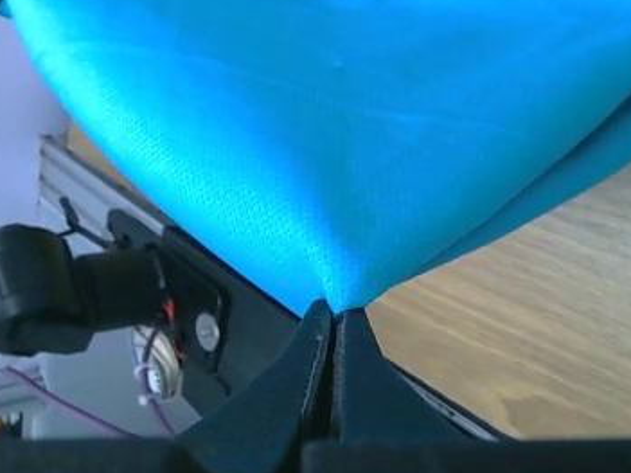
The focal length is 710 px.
How far is the spot at pixel (x=389, y=346) from me, looking through this camera (cm)? Round it. 39
How much farther from the camera is the spot at pixel (x=608, y=281) than the spot at pixel (x=297, y=362) (cm)? Round it. 18
Determine the distance from the spot at pixel (x=96, y=346) to the spot at pixel (x=301, y=292). [cm] Round it. 62
Tell me the distance from the viewpoint to the spot at pixel (x=96, y=346). [cm] Round it. 72
Kindly provide the distance between the spot at pixel (x=389, y=346) and the spot at pixel (x=27, y=301). [cm] Round it. 25
Say whether the spot at pixel (x=27, y=301) is located less than 70 cm from the camera that shot this. Yes.
what depth is the spot at pixel (x=110, y=313) at
[cm] Round it. 54
